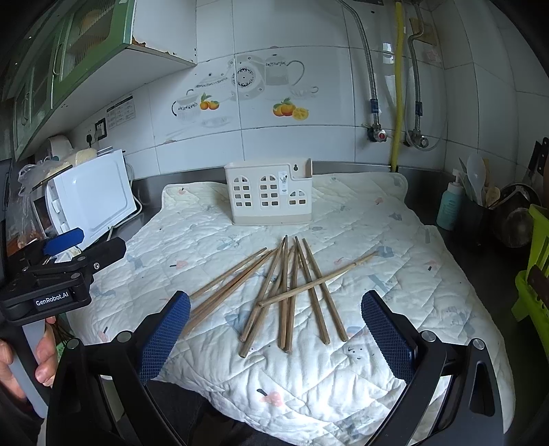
Let me know the depth of the surface at column 263, row 259.
Answer: 0.373 m.
Check whether the distance from the camera to the surface at column 413, row 227 exceeds 0.6 m.
Answer: No.
Could you estimate how far the surface at column 238, row 272 is from the camera?
Answer: 0.351 m.
Find the real distance, not the image one, between the surface at column 263, row 259 and the surface at column 143, row 130.
Answer: 0.657 m.
is the surface at column 296, row 208 nearer to camera compared to the surface at column 143, row 130
Answer: Yes.
How much distance separates the camera from the surface at column 128, row 80?
Answer: 0.399 m.
What's the spatial distance between the surface at column 296, row 208 and the surface at column 355, row 143?
Answer: 0.282 m.
